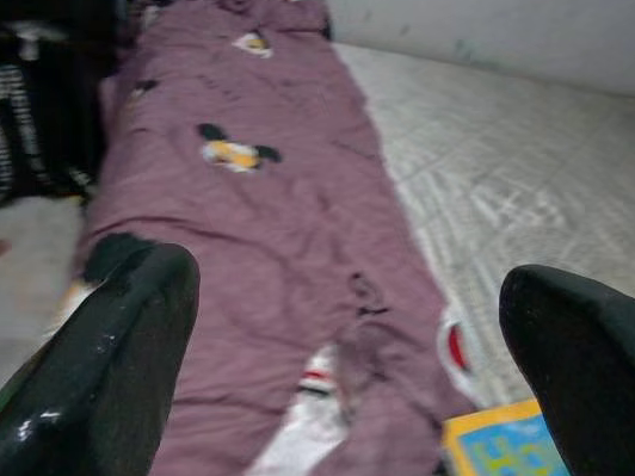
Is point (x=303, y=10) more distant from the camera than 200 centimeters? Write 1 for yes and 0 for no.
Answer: 0
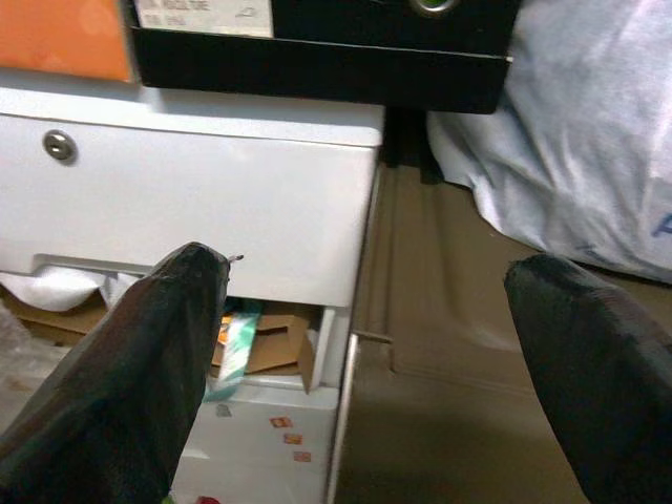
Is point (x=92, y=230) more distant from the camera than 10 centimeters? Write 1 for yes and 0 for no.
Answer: 1
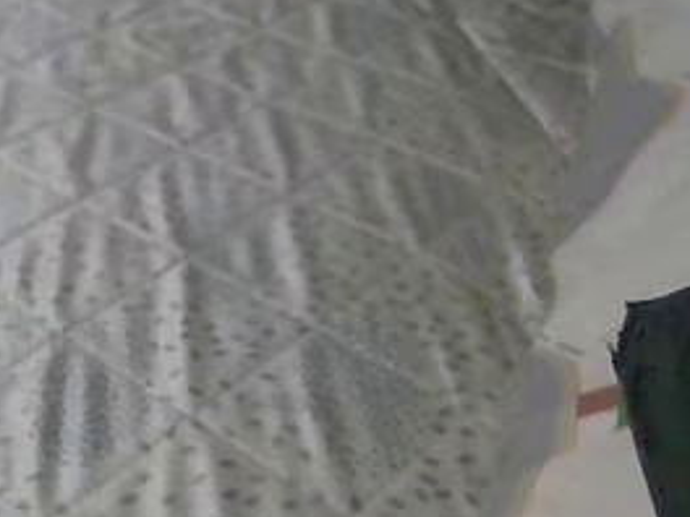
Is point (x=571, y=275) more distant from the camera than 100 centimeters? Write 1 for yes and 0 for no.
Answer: 0
